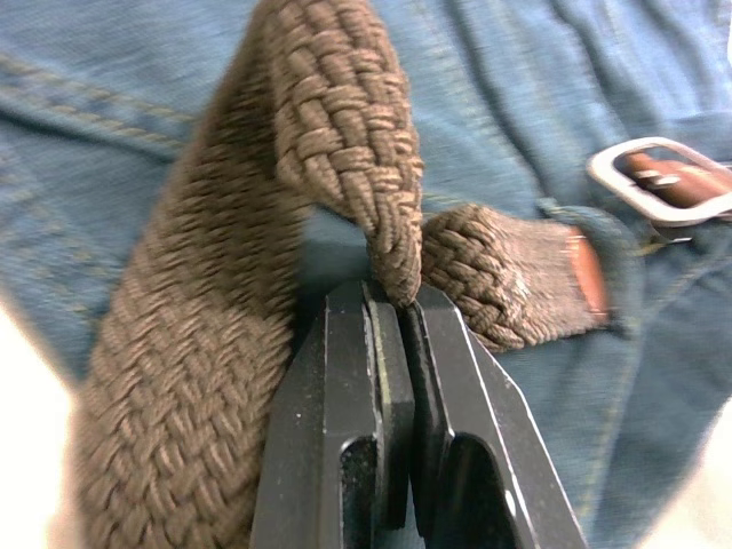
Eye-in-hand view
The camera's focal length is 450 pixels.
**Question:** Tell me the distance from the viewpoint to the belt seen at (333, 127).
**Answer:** The camera is 6.7cm from the belt seen at (333, 127).

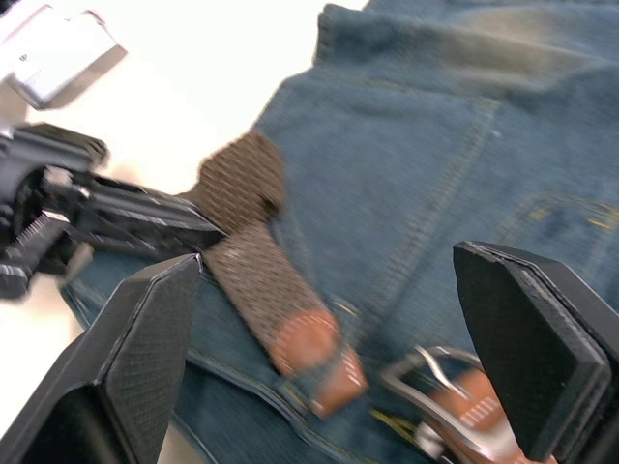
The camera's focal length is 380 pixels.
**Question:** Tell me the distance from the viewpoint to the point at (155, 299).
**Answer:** The camera is 7.3cm from the point at (155, 299).

